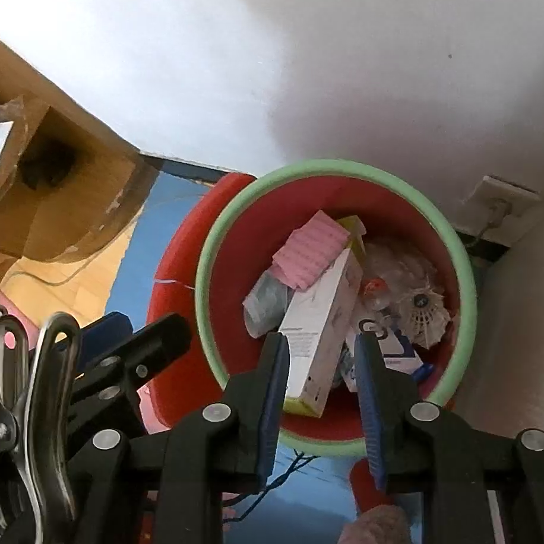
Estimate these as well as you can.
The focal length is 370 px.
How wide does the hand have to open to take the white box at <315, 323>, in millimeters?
60 mm
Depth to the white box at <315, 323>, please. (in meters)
0.321 m
